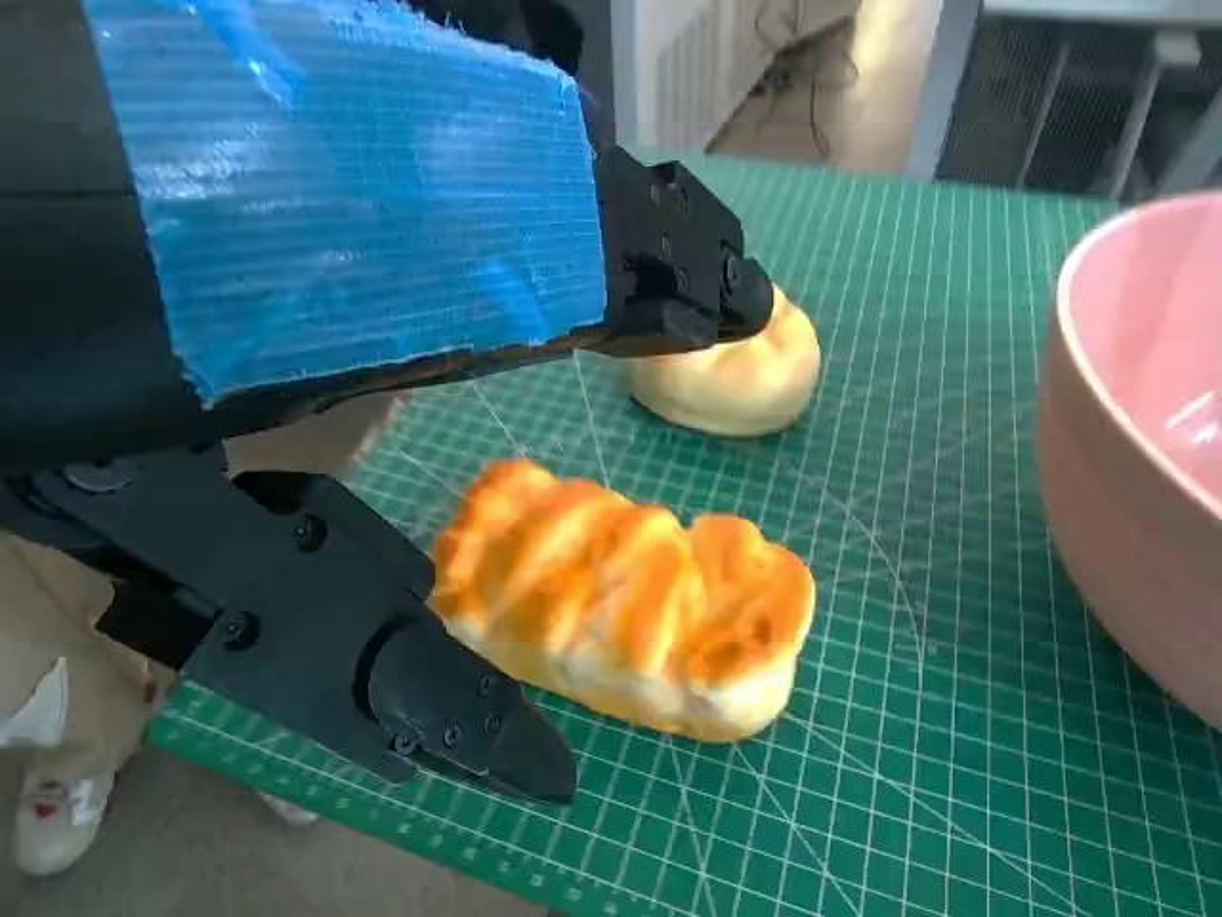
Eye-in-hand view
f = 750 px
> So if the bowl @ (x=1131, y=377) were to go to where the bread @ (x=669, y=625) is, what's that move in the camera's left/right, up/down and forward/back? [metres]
0.160 metres to the left, then 0.070 metres down, then 0.059 metres back
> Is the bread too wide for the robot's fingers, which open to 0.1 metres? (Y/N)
N
